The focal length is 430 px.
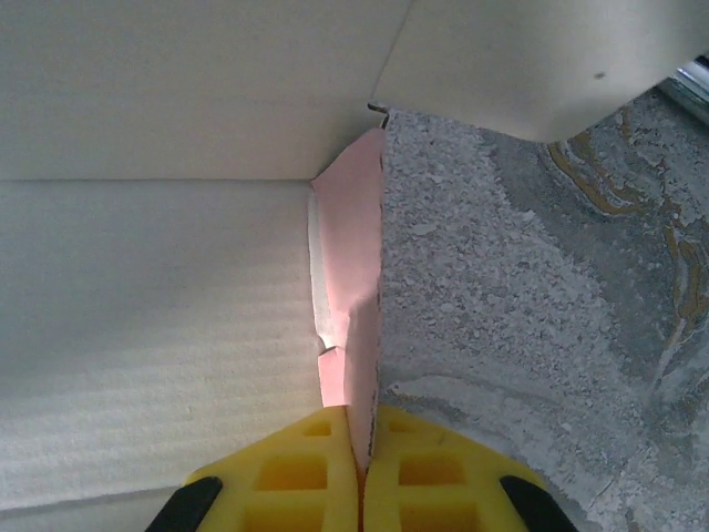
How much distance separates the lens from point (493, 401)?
0.11 m

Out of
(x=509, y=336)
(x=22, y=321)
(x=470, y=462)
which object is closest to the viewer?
(x=470, y=462)

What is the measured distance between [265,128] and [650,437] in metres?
0.13

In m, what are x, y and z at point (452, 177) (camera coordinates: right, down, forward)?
(0.024, -0.022, 0.109)

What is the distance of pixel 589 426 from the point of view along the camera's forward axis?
0.12 m

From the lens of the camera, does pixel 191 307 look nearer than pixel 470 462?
No

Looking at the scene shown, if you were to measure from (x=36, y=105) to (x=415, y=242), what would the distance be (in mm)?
80

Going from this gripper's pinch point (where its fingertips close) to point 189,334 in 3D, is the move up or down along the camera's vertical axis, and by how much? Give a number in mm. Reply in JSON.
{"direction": "up", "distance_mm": 20}

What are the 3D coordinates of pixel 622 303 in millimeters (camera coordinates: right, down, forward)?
(75, 10, 120)

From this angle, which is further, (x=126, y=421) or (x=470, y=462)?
(x=126, y=421)

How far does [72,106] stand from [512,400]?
11.6 cm

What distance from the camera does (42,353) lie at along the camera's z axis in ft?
0.29

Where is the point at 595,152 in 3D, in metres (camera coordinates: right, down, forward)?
(0.066, -0.031, 0.118)

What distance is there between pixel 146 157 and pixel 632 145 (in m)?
0.12

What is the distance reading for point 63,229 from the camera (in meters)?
0.09

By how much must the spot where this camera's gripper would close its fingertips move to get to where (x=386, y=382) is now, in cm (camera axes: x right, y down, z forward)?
(0.6, -0.7, 1.2)

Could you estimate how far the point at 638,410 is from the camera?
4.80 inches

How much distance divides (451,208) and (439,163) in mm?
12

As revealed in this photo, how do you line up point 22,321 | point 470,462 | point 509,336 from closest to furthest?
point 470,462
point 22,321
point 509,336

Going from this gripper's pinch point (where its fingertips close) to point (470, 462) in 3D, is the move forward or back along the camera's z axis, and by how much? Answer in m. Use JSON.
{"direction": "back", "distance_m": 0.026}

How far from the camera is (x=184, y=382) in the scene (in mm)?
95

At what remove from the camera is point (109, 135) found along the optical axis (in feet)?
0.27

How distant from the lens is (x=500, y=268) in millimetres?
112

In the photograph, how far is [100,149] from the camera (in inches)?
3.30

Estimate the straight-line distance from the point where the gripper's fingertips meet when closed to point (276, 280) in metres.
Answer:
0.04

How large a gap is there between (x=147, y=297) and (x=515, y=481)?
0.08 metres

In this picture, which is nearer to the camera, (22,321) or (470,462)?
(470,462)
